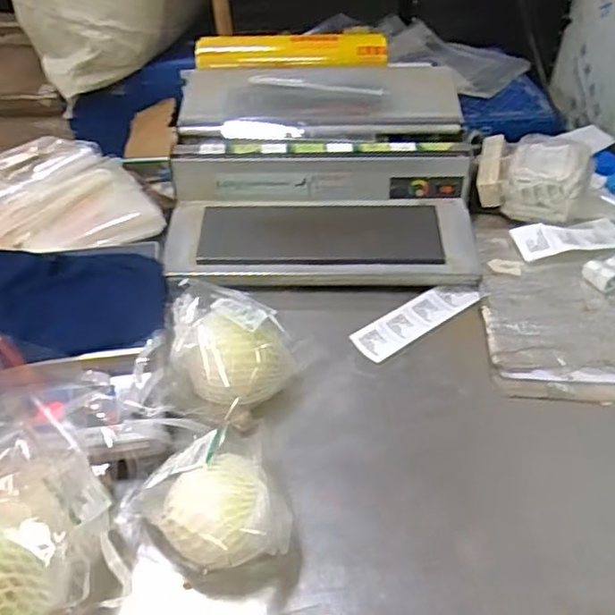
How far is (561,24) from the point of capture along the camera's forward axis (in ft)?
5.239

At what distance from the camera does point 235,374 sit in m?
0.737

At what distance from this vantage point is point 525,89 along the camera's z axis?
1376 millimetres

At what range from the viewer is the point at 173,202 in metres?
1.048

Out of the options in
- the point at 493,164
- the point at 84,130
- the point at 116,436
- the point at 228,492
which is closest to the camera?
the point at 228,492

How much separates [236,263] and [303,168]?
19.3 centimetres

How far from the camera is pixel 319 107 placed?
3.610ft

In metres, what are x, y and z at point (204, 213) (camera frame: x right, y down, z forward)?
(-0.165, -0.151, 1.007)

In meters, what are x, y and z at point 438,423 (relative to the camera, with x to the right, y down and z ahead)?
(0.162, 0.143, 0.778)

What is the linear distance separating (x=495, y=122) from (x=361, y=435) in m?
0.773

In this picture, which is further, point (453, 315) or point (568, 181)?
point (568, 181)

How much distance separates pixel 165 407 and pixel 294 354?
20.1 cm

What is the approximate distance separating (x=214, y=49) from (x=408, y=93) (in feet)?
1.245

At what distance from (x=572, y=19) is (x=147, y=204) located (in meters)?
1.200

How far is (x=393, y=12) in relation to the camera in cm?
146.1

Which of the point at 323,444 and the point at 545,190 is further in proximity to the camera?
the point at 545,190

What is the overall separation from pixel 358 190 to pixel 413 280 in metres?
0.193

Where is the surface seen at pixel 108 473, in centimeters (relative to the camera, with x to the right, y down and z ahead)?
(-22.1, 18.4, 70.1)

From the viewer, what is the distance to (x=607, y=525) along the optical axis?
0.694m

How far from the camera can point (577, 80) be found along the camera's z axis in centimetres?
155.2

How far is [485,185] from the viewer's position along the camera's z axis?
1091 millimetres

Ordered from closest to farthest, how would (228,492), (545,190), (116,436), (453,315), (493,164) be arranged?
(228,492) < (116,436) < (453,315) < (545,190) < (493,164)

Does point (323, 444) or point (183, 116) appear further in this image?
point (183, 116)
